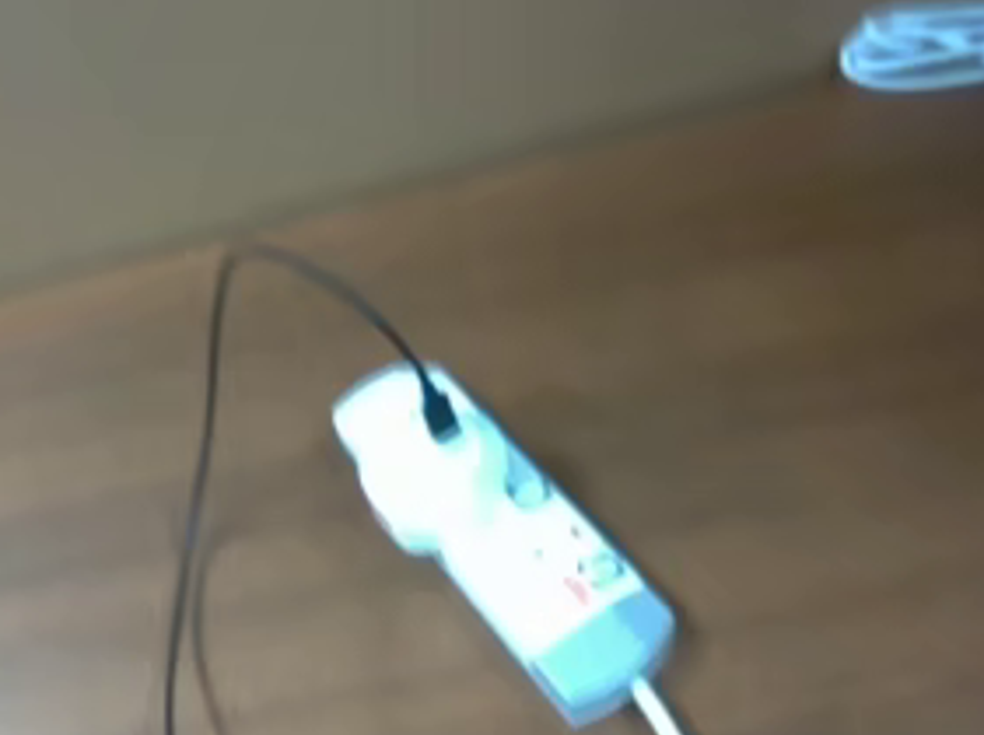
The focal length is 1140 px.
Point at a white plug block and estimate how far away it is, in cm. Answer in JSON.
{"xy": [474, 512], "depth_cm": 53.9}
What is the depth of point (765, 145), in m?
0.695
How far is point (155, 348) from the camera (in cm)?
70.2
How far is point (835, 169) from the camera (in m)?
0.670
